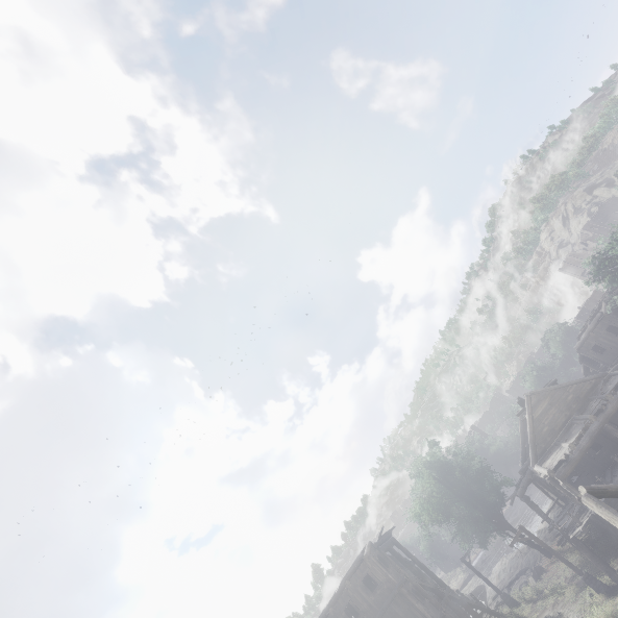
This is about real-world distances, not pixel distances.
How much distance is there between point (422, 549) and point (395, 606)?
52745mm

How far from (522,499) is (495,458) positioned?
43.2m

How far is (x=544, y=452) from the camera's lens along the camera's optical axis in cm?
2387

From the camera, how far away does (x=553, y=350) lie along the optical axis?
67139 mm

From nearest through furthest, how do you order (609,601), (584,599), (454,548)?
(609,601) → (584,599) → (454,548)

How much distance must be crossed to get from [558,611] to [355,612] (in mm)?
13299

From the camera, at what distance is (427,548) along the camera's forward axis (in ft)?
210

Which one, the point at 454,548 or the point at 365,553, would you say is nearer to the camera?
the point at 365,553

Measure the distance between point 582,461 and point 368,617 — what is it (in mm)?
17946

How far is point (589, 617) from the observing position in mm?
16912

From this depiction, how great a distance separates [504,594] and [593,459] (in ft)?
48.7

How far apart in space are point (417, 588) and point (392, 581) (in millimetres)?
2546

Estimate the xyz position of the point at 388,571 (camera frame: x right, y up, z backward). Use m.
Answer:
(5.59, -18.51, -22.90)

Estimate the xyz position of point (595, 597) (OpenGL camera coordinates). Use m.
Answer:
(16.71, -16.86, -18.99)

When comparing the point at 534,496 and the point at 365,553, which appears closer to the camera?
the point at 365,553

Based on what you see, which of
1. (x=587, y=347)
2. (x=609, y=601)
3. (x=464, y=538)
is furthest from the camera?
(x=587, y=347)

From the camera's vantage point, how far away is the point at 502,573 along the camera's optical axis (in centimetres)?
3686

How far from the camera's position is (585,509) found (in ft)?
69.1

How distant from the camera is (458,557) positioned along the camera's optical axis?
70434 mm

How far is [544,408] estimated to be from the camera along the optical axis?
2490cm

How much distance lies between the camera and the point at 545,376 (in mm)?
66604

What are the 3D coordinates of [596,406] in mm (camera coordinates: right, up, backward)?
(19324, -6639, -22257)

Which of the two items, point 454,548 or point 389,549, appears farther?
point 454,548
